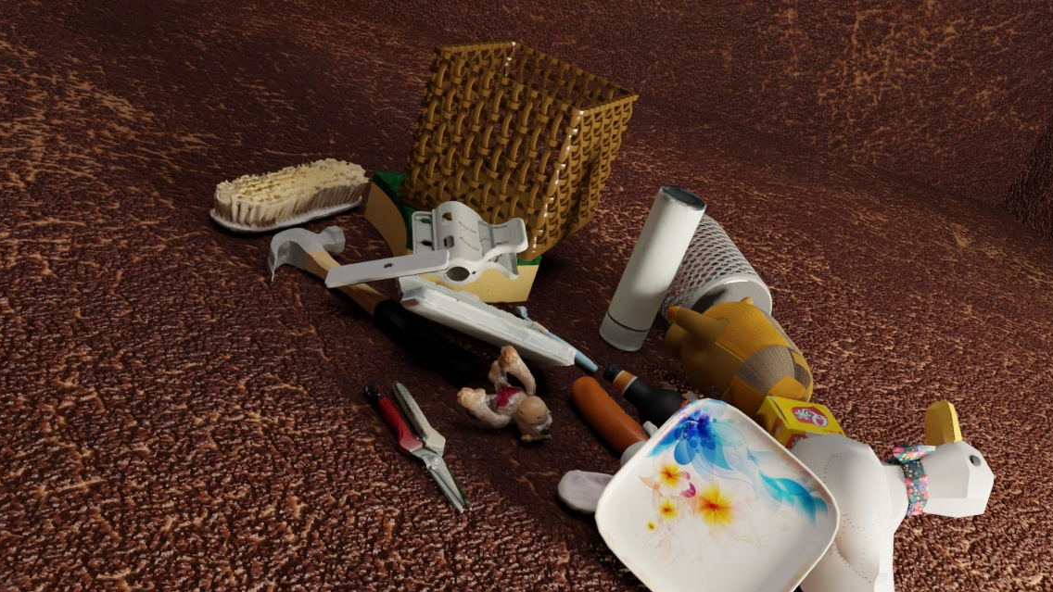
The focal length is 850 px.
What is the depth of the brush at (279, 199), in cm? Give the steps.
Edges: (210, 212), (368, 180)
Real size across the view ~ 22.9 cm
Size in the image = sqrt((368 - 210)**2 + (212 - 180)**2) = 161 px
Distance from the camera = focal length * real size / size in the image = 850 * 22.9 / 161 = 120.9 cm
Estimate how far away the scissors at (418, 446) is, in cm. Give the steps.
Edges: (372, 383), (467, 510)
Real size across the view ~ 15.9 cm
Size in the image = sqrt((467 - 372)**2 + (510 - 383)**2) = 159 px
Distance from the camera = focal length * real size / size in the image = 850 * 15.9 / 159 = 85.0 cm
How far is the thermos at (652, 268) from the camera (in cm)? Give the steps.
Edges: (687, 190), (617, 348)
Real size across the view ~ 23.5 cm
Size in the image = sqrt((687 - 617)**2 + (348 - 190)**2) = 173 px
Distance from the camera = focal length * real size / size in the image = 850 * 23.5 / 173 = 115.5 cm
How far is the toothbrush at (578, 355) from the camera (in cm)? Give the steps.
Edges: (515, 308), (596, 372)
Real size across the view ~ 13.8 cm
Size in the image = sqrt((596 - 515)**2 + (372 - 308)**2) = 103 px
Distance from the camera = focal length * real size / size in the image = 850 * 13.8 / 103 = 113.9 cm
